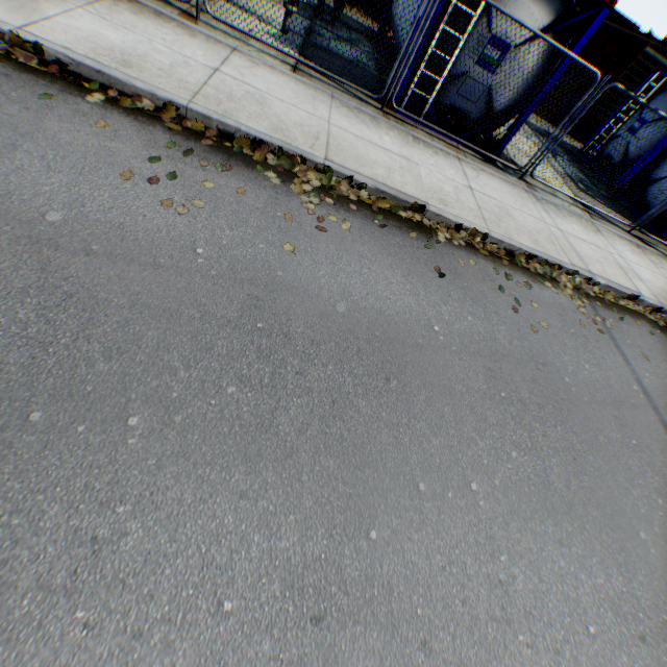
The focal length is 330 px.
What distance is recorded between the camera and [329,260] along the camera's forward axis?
3850 millimetres

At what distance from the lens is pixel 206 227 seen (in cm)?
340

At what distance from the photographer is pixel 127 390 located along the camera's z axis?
2.23 m

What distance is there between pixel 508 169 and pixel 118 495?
976 centimetres

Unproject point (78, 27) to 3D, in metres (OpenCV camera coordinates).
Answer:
(-3.31, -3.97, 4.33)

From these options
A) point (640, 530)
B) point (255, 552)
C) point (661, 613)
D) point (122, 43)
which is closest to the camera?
point (255, 552)

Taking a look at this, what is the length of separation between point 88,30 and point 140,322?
4646 millimetres

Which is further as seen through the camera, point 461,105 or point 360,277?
point 461,105

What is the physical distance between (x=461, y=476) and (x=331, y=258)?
2.58 meters

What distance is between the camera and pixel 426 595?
7.22 feet

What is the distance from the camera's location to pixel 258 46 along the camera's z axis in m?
6.53

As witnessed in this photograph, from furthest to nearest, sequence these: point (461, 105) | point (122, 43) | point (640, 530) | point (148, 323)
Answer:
point (461, 105) > point (122, 43) > point (640, 530) > point (148, 323)

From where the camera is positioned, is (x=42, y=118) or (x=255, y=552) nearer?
(x=255, y=552)

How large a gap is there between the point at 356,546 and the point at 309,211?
3.62 metres

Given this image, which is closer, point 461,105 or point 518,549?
point 518,549

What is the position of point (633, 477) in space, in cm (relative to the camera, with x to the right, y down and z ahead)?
(329, 158, 366)

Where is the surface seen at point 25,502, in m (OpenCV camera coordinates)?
(-1.60, 0.88, 1.74)

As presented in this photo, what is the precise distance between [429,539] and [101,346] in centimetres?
272

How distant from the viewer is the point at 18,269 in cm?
242

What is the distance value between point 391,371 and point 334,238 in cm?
188

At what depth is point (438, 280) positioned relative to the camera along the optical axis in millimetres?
4465

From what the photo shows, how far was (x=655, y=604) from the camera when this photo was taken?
282 cm

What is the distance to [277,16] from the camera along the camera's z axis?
8336mm
